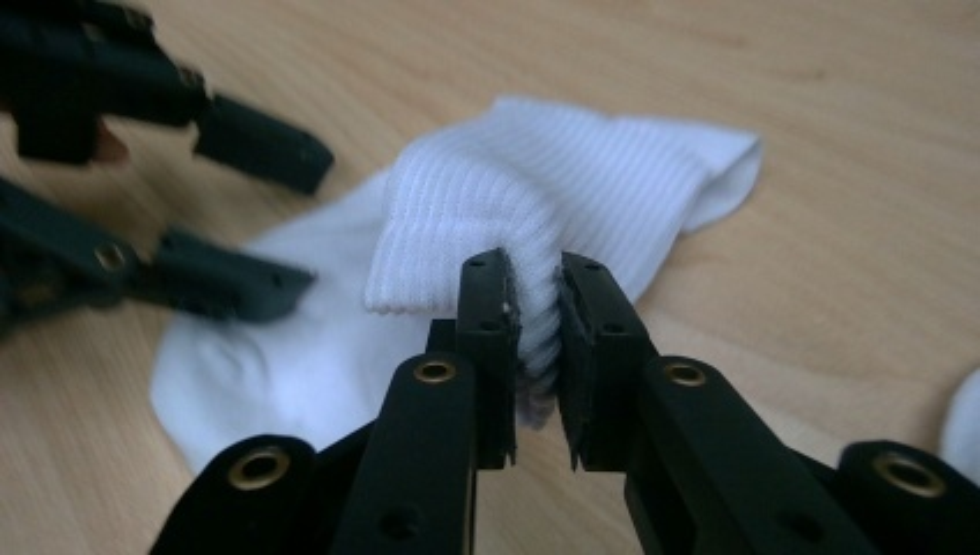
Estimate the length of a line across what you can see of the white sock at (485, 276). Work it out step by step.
Real span ~ 17.4 cm
Edges: (191, 460), (720, 130)
Span in the image = sqrt((720 - 191)**2 + (460 - 130)**2) = 623 px
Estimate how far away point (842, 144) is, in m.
0.169
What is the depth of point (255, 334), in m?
0.147
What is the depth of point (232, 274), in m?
0.132
